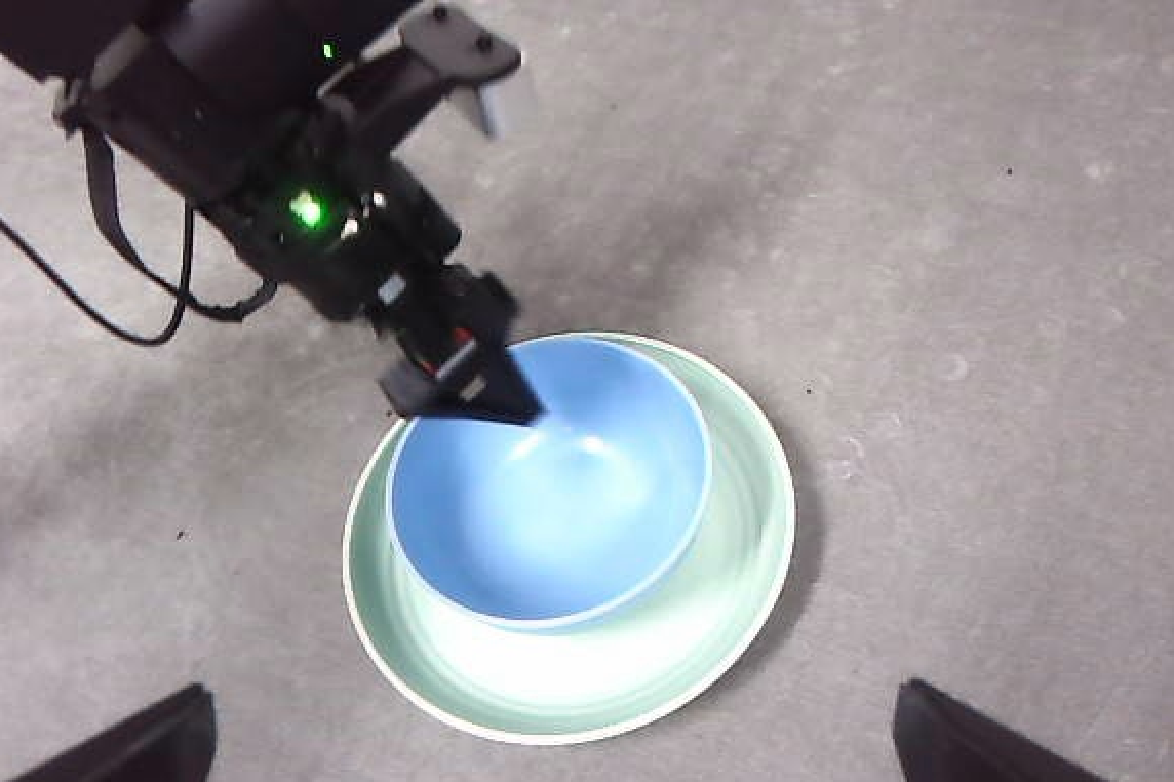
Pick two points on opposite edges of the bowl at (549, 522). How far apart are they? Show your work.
True span: about 13.4 cm
Opposite edges: (425, 583), (686, 390)
Apparent span = sqrt((686 - 425)^2 + (583 - 390)^2) = 325 px
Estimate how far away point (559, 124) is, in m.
0.561
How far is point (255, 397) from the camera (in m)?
0.505
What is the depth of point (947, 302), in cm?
44.2
